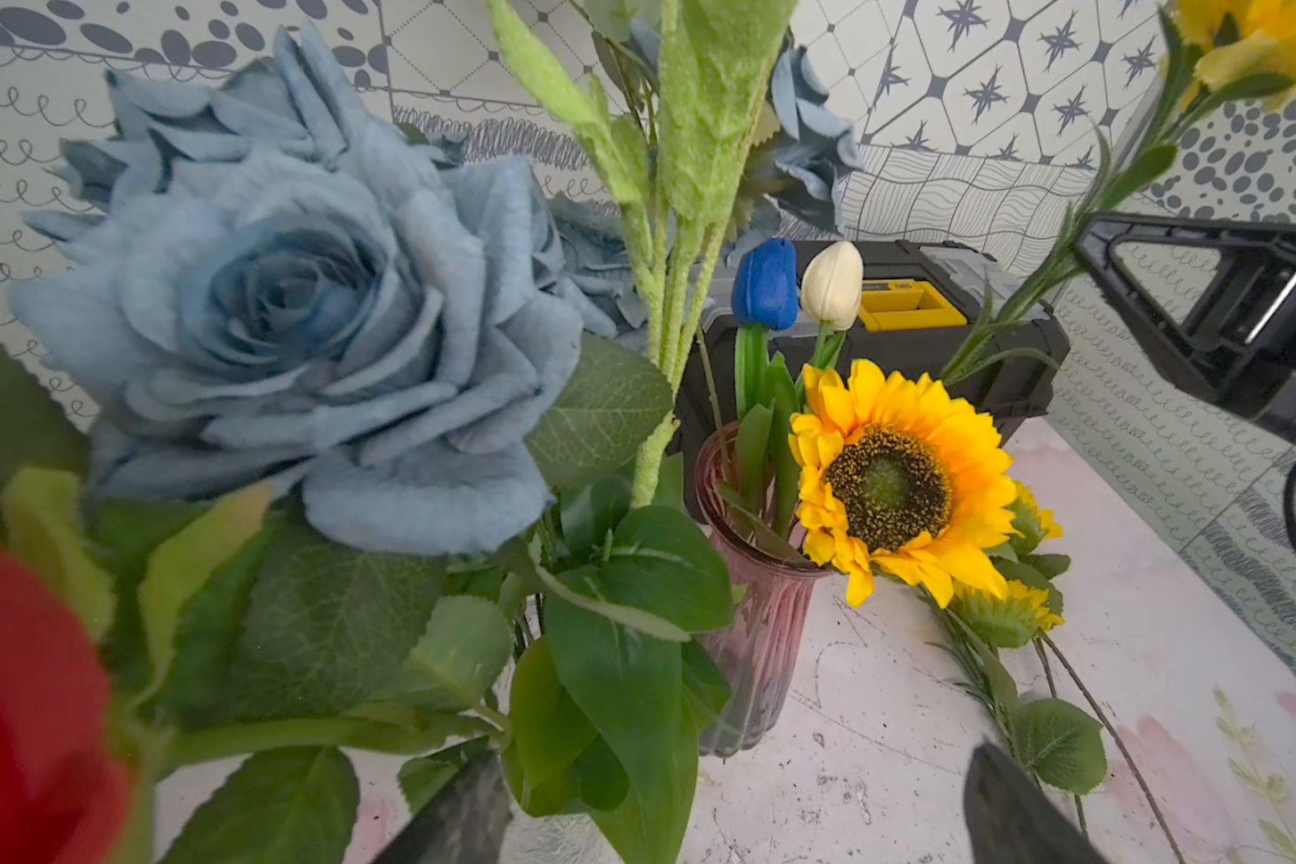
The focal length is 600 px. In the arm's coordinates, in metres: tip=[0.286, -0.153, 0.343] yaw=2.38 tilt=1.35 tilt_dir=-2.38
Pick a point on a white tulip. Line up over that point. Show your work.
White tulip: pixel (832, 275)
Where the gripper would land: below the image
Error right in the image ≈ 0.061 m
Error up in the image ≈ 0.260 m
Image right, in the arm's axes = (cos(yaw), sin(yaw)) = (cos(2.38), sin(2.38)) = (-0.724, 0.690)
Image up, in the arm's axes = (-sin(yaw), cos(yaw)) = (-0.690, -0.724)
Move = error right × image right + error up × image up = 0.061 × (-0.724, 0.690) + 0.260 × (-0.690, -0.724) = (-0.224, -0.146) m
New position = tip + move = (0.286, -0.153) + (-0.224, -0.146) = (0.062, -0.299) m
Length of the move = √((-0.224)² + (-0.146)²) = 0.267 m
Lined up to begin with (within 0.02 m)? 0.267 ≥ 0.02, so no
